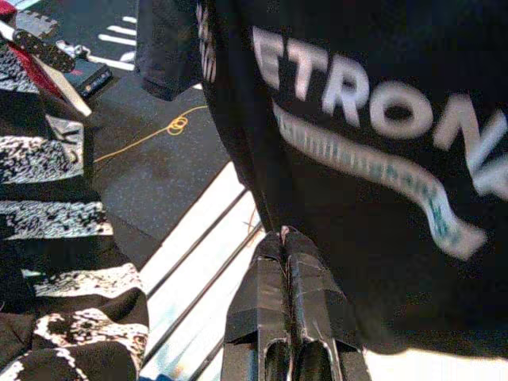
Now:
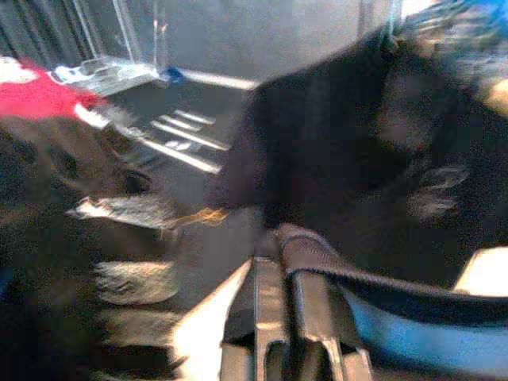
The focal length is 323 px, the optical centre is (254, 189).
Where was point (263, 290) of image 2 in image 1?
on the gripper
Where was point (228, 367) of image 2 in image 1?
on the gripper
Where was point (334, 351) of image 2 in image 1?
on the gripper
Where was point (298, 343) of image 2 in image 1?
on the gripper
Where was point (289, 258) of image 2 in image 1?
on the gripper
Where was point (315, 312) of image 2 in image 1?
on the gripper
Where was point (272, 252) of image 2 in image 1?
on the gripper
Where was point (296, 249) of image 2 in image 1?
on the gripper
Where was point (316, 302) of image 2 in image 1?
on the gripper
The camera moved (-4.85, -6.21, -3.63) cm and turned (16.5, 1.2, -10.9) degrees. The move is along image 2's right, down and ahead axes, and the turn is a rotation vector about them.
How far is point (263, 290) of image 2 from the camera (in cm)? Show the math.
Match in image 1: it moves with the camera, so can't triangulate
Estimated depth ≈ 7.1 cm
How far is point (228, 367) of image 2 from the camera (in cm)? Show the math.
Match in image 1: it moves with the camera, so can't triangulate
Estimated depth ≈ 5.9 cm
